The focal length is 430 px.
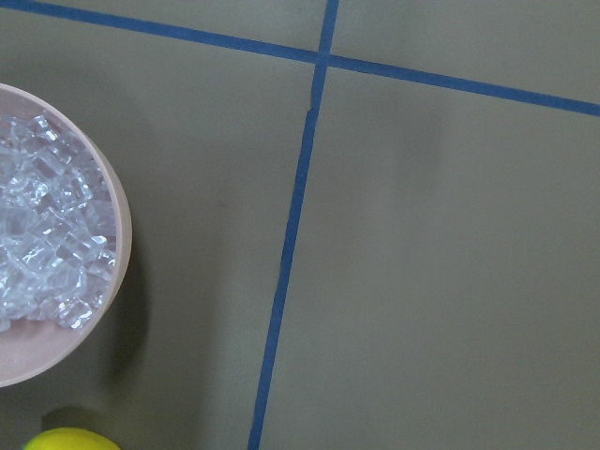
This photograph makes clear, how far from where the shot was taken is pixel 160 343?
37.8 cm

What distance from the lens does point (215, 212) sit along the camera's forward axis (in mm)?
375

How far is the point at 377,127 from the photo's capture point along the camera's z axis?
1.230ft

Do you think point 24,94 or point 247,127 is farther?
point 247,127

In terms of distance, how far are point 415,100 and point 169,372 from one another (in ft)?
1.048

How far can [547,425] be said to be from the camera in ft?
1.272

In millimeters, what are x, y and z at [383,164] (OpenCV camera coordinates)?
(72, -51, 376)

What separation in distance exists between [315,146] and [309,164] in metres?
0.016

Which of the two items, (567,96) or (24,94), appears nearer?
(24,94)

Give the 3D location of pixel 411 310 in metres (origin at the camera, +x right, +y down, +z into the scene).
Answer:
(0.097, 0.077, 0.381)

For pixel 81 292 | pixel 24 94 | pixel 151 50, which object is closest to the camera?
pixel 24 94

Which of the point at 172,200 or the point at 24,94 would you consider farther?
the point at 172,200

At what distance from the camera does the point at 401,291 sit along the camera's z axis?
14.99 inches

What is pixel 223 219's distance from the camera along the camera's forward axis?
1.232 feet

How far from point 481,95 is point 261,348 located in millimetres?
292

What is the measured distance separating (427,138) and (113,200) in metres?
0.257

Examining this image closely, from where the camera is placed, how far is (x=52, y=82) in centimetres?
36.9

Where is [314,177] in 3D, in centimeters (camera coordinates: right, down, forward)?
(1.2, -4.0, 37.6)

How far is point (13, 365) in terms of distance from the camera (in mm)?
310

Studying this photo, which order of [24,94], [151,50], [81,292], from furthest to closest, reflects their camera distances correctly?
[151,50] > [81,292] > [24,94]

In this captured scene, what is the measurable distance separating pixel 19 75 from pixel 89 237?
168mm

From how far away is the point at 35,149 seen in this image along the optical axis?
0.317 meters

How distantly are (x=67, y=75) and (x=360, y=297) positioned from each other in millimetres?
316
